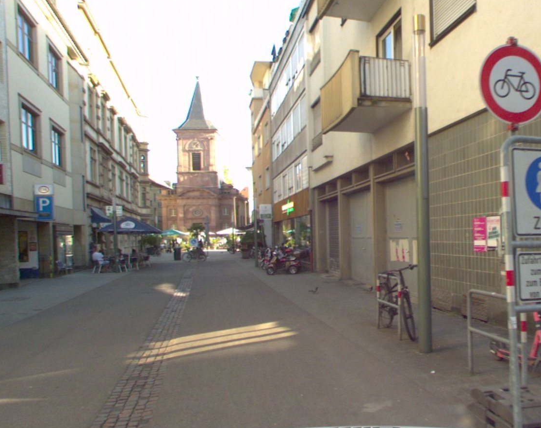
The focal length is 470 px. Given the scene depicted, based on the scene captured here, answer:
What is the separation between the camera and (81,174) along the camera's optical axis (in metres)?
28.8

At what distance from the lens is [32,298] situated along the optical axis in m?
15.1

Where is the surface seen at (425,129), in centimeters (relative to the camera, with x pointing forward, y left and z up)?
(611, -211, 111)

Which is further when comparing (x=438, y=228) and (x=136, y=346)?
(x=438, y=228)

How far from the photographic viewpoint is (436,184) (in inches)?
373

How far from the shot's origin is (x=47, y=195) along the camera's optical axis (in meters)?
21.9

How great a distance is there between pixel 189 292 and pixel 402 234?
7.72m

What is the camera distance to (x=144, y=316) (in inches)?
422

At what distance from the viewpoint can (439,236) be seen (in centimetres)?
929

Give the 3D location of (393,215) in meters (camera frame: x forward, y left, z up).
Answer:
(12.96, -3.55, -0.05)

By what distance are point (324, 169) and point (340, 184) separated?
199 cm

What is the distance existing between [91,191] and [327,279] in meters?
20.6

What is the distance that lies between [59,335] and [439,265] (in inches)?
281

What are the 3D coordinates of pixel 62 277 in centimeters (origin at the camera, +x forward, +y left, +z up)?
(2434, 950, -304)

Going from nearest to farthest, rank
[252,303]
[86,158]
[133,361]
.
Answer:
1. [133,361]
2. [252,303]
3. [86,158]

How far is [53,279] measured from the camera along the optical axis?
2309 cm

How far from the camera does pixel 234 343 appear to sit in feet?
24.1

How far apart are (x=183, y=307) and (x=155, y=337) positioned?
12.8ft

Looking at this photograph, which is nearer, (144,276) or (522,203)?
(522,203)

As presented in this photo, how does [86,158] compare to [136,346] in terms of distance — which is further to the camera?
[86,158]

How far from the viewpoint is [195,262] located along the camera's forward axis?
36.3 meters

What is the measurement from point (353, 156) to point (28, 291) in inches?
465

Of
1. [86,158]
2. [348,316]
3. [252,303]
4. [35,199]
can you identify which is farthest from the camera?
[86,158]
